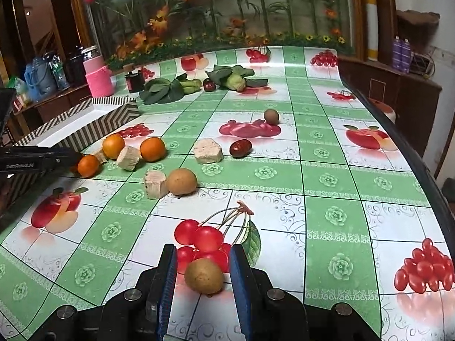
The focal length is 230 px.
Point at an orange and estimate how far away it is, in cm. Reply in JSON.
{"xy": [153, 151], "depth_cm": 27.1}
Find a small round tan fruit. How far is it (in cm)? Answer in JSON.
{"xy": [204, 277], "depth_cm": 13.1}
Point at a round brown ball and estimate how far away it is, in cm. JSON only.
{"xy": [272, 116], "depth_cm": 30.0}
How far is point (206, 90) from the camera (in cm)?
48.5
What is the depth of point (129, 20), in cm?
113.5
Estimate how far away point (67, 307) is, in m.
0.067
